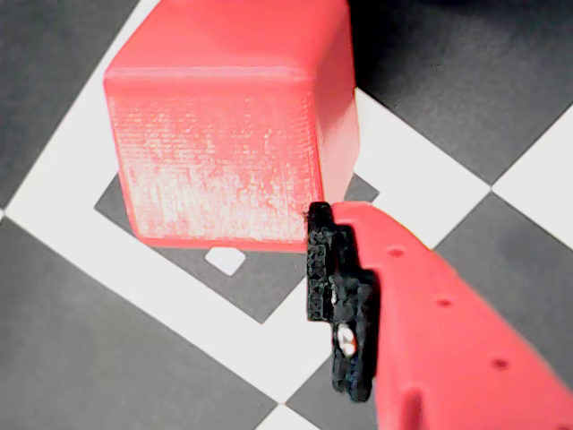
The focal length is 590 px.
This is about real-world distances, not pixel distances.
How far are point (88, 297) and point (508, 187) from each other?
0.09m

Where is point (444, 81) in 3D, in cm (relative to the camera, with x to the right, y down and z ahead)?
(2.3, -2.1, 9.6)

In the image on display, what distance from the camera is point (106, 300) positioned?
0.12m

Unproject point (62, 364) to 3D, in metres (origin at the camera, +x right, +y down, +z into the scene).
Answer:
(-0.055, 0.035, 0.129)

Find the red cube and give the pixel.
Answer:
(228, 117)

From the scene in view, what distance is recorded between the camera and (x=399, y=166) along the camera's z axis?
0.10m

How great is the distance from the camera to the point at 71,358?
0.13 metres

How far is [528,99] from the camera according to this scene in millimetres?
94

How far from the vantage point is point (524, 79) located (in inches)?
3.67

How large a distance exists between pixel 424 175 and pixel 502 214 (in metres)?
0.02

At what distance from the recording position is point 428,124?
0.10 metres

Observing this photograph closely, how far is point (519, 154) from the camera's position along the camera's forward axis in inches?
3.86

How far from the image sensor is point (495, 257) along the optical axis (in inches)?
4.19
